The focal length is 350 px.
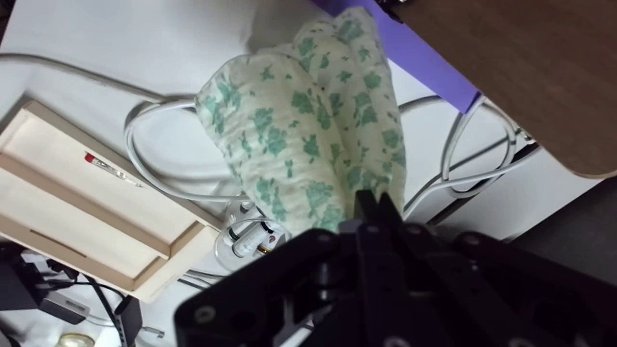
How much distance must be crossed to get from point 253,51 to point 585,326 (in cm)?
37.9

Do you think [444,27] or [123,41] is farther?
[123,41]

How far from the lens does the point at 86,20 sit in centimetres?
36.2

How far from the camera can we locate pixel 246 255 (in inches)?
19.71

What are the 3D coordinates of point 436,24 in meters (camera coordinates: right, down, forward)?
(0.113, -0.136, 0.317)

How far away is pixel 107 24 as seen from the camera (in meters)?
0.366

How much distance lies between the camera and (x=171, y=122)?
0.436 metres

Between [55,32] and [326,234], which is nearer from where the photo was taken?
[326,234]

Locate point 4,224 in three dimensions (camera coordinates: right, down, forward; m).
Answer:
(-0.409, 0.065, 0.474)

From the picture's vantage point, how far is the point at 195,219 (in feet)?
1.648

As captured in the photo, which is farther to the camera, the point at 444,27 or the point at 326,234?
the point at 444,27

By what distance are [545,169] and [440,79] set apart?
26.4cm

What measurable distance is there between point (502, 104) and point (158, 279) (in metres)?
0.520

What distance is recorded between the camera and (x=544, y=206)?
60.4 centimetres

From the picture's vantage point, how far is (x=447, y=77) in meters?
0.431

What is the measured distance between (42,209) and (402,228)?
0.526 meters

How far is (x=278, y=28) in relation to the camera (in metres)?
0.384
